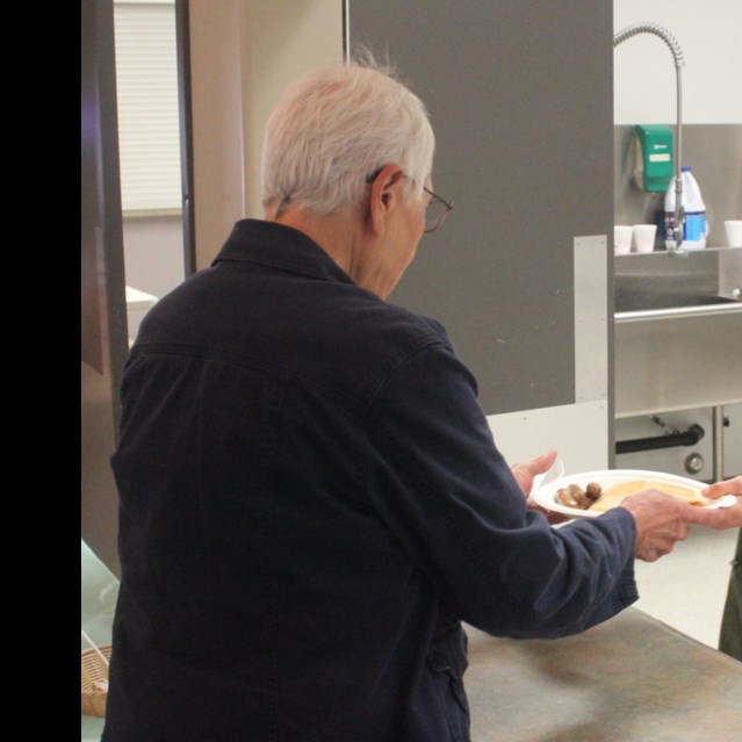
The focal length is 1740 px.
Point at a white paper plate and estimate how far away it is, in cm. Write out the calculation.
Location: (614, 478)
Edges: (531, 492), (730, 495)
Size in the image = sqrt((730 - 531)^2 + (495 - 492)^2) = 199 px
Physical size: about 27.5 cm
Distance from the camera = focal length * physical size / size in the image = 1740 * 27.5 / 199 = 240.5 cm
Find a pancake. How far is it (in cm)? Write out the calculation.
Location: (639, 487)
Edges: (589, 505), (699, 494)
Size in the image = sqrt((699 - 589)^2 + (505 - 494)^2) = 111 px
Physical size: about 15.0 cm
Distance from the camera = focal length * physical size / size in the image = 1740 * 15.0 / 111 = 235.1 cm
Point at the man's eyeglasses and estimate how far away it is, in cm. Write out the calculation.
Location: (432, 206)
Edges: (372, 172), (445, 216)
Size in the image = sqrt((445 - 372)^2 + (216 - 172)^2) = 85 px
Physical size: about 11.3 cm
Distance from the camera = focal length * physical size / size in the image = 1740 * 11.3 / 85 = 231.3 cm
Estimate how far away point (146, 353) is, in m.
1.824
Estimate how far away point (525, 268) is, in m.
2.619
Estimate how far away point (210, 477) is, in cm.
175.6
